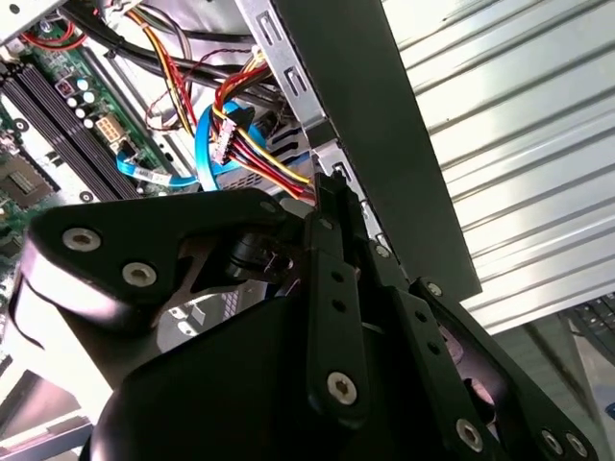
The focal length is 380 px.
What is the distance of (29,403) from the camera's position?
0.349m

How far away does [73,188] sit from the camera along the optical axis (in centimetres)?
34.2

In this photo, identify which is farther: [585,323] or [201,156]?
[585,323]

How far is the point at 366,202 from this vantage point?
7.42 inches

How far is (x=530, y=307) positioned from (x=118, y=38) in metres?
0.510

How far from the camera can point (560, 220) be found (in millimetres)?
406

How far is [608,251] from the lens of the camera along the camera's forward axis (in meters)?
0.431

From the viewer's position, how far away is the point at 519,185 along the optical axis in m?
0.383

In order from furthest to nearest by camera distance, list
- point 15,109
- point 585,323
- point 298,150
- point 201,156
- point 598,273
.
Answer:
1. point 585,323
2. point 598,273
3. point 15,109
4. point 298,150
5. point 201,156

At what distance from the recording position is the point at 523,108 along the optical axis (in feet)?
1.120

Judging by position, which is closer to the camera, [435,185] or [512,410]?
[512,410]

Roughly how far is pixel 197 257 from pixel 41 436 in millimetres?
283

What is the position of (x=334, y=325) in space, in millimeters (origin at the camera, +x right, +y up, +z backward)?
(6, -20, -77)

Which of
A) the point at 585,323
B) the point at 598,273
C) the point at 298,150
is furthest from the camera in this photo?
the point at 585,323

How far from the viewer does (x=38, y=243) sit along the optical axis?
0.220 ft

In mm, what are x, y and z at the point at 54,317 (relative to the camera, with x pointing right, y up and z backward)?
(-47, -16, -70)

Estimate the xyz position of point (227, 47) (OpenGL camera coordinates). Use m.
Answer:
(-0.062, 0.143, -0.297)

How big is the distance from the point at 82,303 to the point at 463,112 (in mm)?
350

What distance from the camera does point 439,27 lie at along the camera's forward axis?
11.96 inches

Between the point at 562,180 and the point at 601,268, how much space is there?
0.145 meters

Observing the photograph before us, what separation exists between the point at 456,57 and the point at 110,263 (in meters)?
0.331
